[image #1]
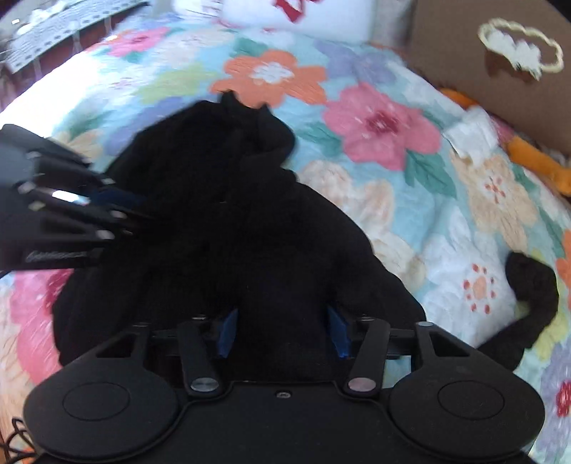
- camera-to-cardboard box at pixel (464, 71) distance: 28.1 centimeters
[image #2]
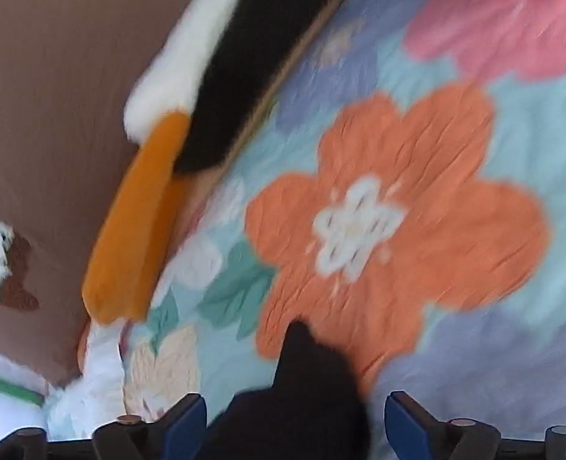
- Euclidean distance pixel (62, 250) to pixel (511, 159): 37.1 centimeters
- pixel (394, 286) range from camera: 17.7 centimeters
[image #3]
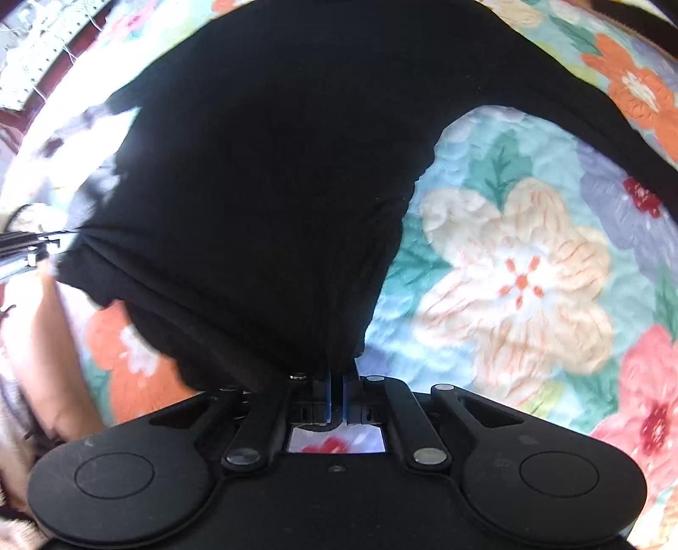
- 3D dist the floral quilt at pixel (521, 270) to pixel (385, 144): 12.4 centimeters
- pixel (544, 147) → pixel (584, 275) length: 10.8 centimeters
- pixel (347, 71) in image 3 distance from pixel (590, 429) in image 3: 32.4 centimeters
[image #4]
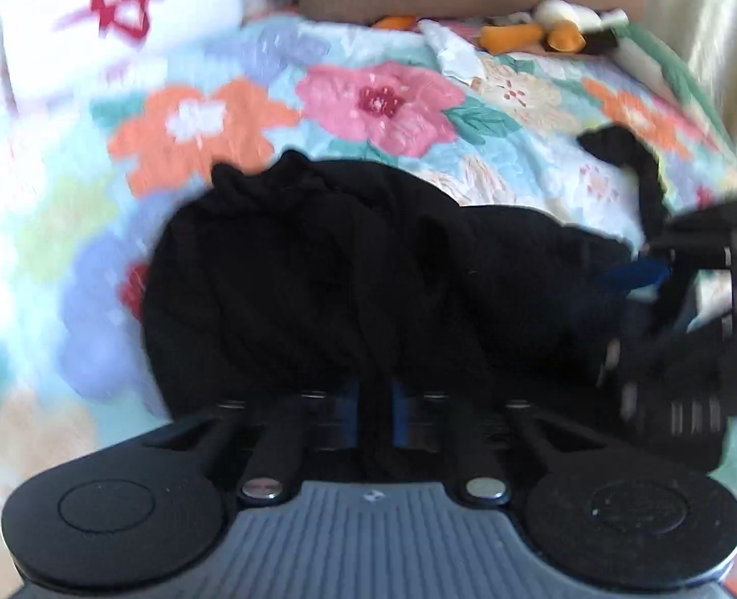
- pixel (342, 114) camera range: 29.9 centimeters
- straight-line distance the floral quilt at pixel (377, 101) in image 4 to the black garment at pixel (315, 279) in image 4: 22.1 centimeters
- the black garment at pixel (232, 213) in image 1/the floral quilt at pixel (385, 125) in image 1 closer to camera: the black garment
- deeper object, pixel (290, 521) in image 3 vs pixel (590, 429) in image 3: pixel (590, 429) in image 3
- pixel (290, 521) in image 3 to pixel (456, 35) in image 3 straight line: 31.8 centimeters
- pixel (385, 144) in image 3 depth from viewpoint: 19.5 centimeters
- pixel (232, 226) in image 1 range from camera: 17.4 centimeters
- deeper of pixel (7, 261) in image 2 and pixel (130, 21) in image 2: pixel (7, 261) in image 2
